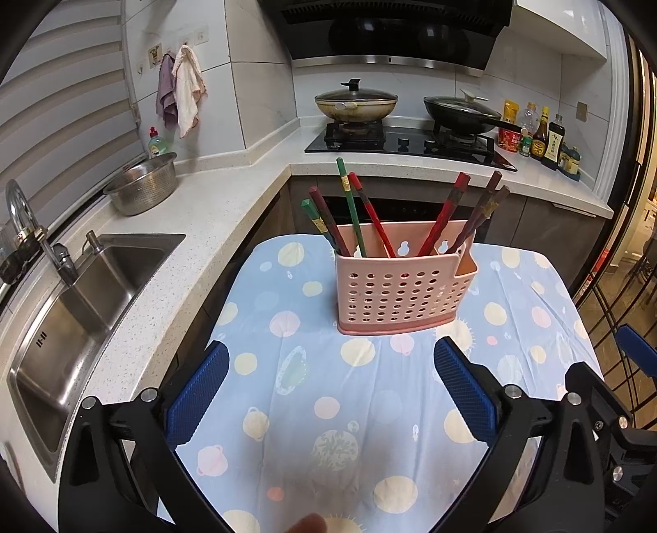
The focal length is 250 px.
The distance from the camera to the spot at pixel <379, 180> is 716mm.
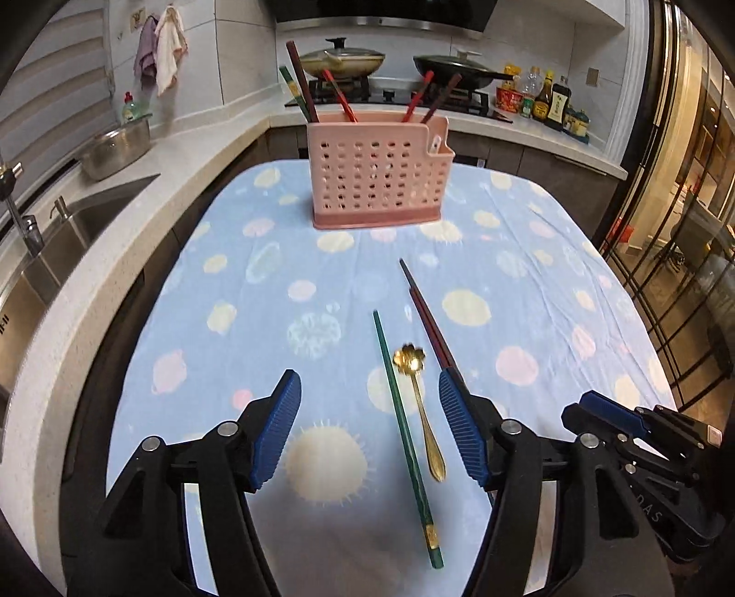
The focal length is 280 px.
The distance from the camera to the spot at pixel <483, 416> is 80mm.
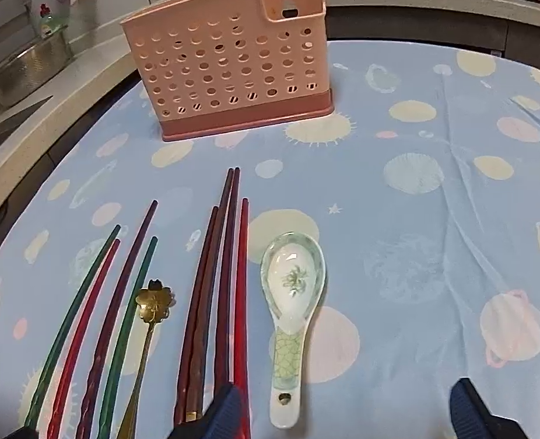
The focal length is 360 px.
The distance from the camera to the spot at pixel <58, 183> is 397mm.
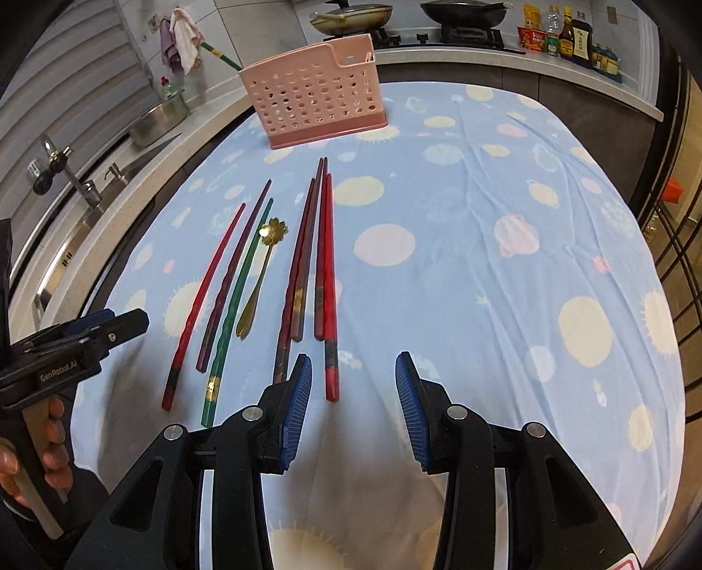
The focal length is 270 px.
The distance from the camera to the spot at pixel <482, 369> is 145mm.
